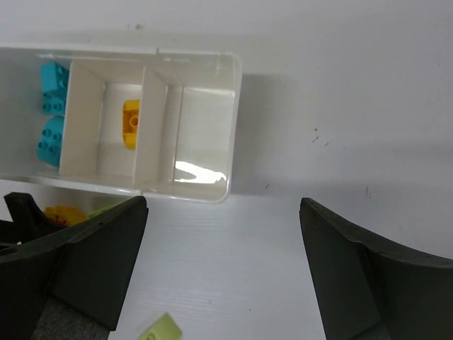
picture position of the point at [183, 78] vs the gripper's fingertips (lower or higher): Higher
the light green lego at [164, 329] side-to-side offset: Left: 3.1 in
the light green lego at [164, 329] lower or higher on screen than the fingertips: Lower
